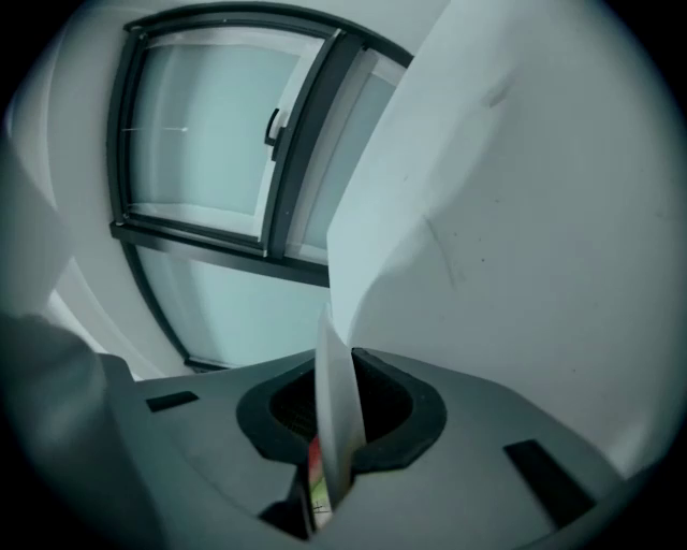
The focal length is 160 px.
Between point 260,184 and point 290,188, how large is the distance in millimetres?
137

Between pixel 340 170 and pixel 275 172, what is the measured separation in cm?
22.7

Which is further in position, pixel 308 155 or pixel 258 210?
pixel 258 210

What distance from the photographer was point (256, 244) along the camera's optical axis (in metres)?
0.615

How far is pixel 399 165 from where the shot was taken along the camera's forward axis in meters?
0.149

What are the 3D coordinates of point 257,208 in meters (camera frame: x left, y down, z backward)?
(0.344, -0.243, -0.566)

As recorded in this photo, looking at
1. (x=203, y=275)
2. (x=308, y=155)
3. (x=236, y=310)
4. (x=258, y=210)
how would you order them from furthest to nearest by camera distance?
(x=236, y=310) > (x=203, y=275) > (x=258, y=210) > (x=308, y=155)

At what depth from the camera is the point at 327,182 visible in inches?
21.61

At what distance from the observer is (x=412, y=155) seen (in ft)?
0.434

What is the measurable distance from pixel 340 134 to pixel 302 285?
69.1 cm

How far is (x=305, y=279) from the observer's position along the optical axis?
0.709 m

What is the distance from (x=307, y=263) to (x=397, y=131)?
62.8 centimetres

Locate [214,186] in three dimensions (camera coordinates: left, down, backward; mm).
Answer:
(492, -319, -470)

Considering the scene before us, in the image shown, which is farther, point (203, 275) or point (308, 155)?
point (203, 275)

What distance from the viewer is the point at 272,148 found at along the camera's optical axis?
0.442 metres

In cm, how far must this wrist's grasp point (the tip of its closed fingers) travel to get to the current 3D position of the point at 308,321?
102.5

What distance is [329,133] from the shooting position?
437 mm

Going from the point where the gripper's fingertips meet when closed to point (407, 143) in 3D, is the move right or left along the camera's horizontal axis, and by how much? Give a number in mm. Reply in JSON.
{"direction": "right", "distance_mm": 73}

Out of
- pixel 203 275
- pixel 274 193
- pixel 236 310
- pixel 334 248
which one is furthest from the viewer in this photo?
pixel 236 310

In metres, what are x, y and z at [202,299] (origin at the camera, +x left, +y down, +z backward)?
(0.868, 0.169, -0.792)

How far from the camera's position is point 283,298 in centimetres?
88.1

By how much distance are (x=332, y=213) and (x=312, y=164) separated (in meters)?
0.198

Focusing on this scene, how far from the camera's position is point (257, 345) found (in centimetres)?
119.3

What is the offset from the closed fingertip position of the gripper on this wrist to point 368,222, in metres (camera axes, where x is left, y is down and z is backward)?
(-0.035, -0.111, -0.084)

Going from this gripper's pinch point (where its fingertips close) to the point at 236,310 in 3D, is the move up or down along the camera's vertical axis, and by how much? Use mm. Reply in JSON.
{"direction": "down", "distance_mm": 196}

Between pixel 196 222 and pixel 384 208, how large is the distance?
77.5 centimetres

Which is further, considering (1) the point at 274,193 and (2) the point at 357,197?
(1) the point at 274,193
